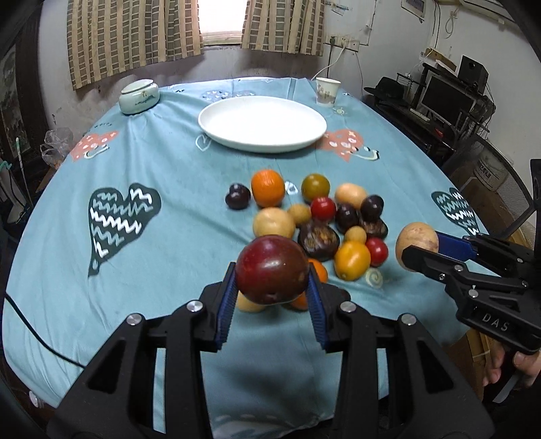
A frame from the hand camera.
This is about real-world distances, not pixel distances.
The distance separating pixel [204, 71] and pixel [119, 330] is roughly 1307 mm.
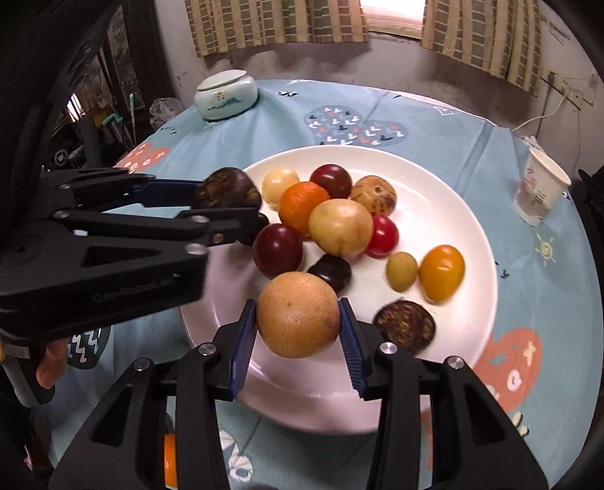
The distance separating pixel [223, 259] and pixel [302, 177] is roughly 116 mm.
